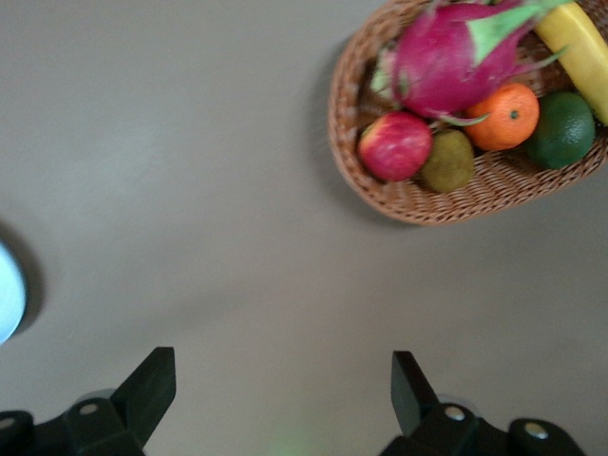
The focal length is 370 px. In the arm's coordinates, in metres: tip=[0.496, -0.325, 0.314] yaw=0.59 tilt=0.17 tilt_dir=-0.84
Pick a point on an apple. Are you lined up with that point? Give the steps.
Apple: pixel (395, 144)
Where the gripper would land: (292, 216)
Offset right in the picture ≈ 0.108 m
Offset up in the picture ≈ 0.090 m
Picture right, in the arm's axes = (cos(yaw), sin(yaw)) = (cos(0.59), sin(0.59)) = (0.831, 0.556)
Picture up, in the arm's axes = (-sin(yaw), cos(yaw)) = (-0.556, 0.831)
Move = offset right * picture right + offset up * picture up = 0.108 * (0.831, 0.556) + 0.090 * (-0.556, 0.831) = (0.040, 0.135) m
New position = tip + move = (0.496, -0.325) + (0.040, 0.135) = (0.536, -0.190) m
Distance to move = sqrt(0.040^2 + 0.135^2) = 0.141 m
Lined up (within 0.02 m)? 0.141 >= 0.02, so no
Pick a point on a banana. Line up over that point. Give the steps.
Banana: pixel (579, 47)
Where the gripper would land: (292, 216)
Offset right in the picture ≈ 0.302 m
Offset up in the picture ≈ 0.183 m
Picture right, in the arm's axes = (cos(yaw), sin(yaw)) = (cos(0.59), sin(0.59)) = (0.831, 0.556)
Picture up, in the arm's axes = (-sin(yaw), cos(yaw)) = (-0.556, 0.831)
Move = offset right * picture right + offset up * picture up = 0.302 * (0.831, 0.556) + 0.183 * (-0.556, 0.831) = (0.149, 0.320) m
New position = tip + move = (0.496, -0.325) + (0.149, 0.320) = (0.645, -0.005) m
Distance to move = sqrt(0.149^2 + 0.320^2) = 0.353 m
Lined up to begin with (within 0.02 m)? 0.353 >= 0.02, so no
